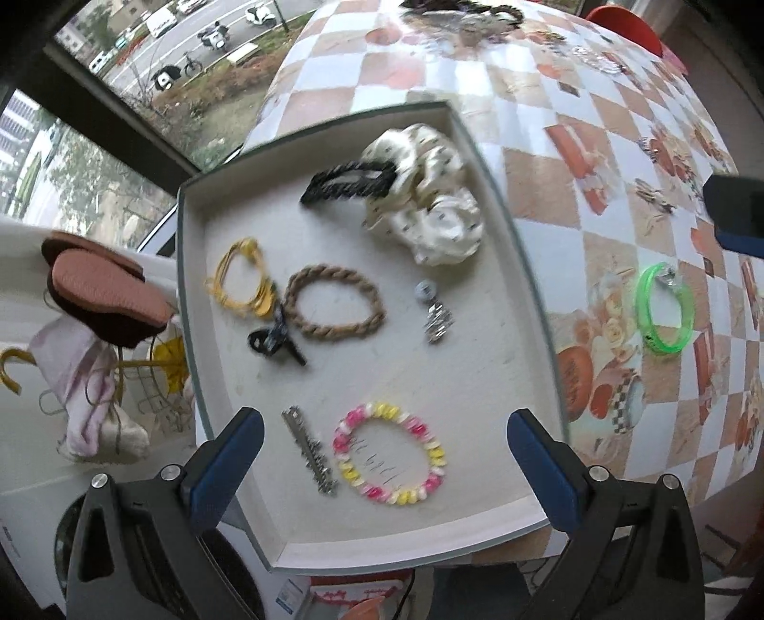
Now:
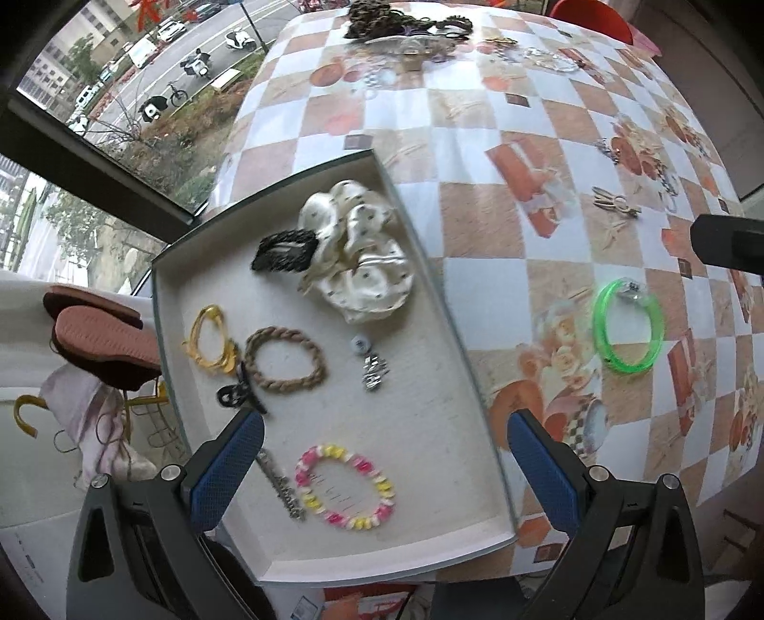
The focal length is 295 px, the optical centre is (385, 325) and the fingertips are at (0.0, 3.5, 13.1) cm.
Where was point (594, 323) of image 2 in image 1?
[637, 301]
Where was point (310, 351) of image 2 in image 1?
[368, 294]
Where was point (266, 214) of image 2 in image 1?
[322, 150]
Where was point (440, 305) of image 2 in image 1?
[515, 257]
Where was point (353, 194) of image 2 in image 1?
[428, 137]
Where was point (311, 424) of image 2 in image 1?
[360, 378]
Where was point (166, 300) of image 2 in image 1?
[192, 231]
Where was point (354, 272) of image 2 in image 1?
[428, 211]
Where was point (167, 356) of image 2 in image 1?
[186, 292]
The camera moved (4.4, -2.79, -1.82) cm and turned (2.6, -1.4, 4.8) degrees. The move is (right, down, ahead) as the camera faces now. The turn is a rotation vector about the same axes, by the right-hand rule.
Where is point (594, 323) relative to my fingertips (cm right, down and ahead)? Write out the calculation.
In image 1: (637, 301)
Lens distortion: too large to triangulate
Depth by eye ≈ 18.8 cm
Right of the camera ≈ 16.3 cm
Down from the camera ≈ -0.2 cm
Offset = (right, down, depth) − fingertips = (16.3, -0.2, 18.8) − (0.0, 3.5, 13.1) = (16.3, -3.7, 5.7) cm
Would closing now pinch that exact spot? no
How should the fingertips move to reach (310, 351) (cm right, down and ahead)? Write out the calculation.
In image 1: (368, 294)
Lens distortion: small
Without the rotation = (368, 294) rotated by (-2.6, 1.4, -4.8) degrees = (373, 309)
Disparity in x = 373 − 310 = 63 px
Pixels from centre = 373 − 385 = -12 px
Depth = (focal length × move right − pixels from centre × move ahead) ÷ disparity = (295 × 4.4 − (-12) × (-1.82)) ÷ 63 = (1298 − 21.84) ÷ 63 = 1276.16 ÷ 63 = 20.3 cm
Right of the camera = (x − centre x) × depth ÷ focal length = (310 − 385) × 20.3 ÷ 295 = -5.2 cm
Down from the camera = (y − centre y) × depth ÷ focal length = (351 − 325) × 20.3 ÷ 295 = 1.8 cm
Offset = (right, down, depth) − fingertips = (-5.2, 1.8, 20.3) − (0.0, 3.5, 13.1) = (-5.2, -1.7, 7.2) cm
Would closing now pinch that exact spot? no
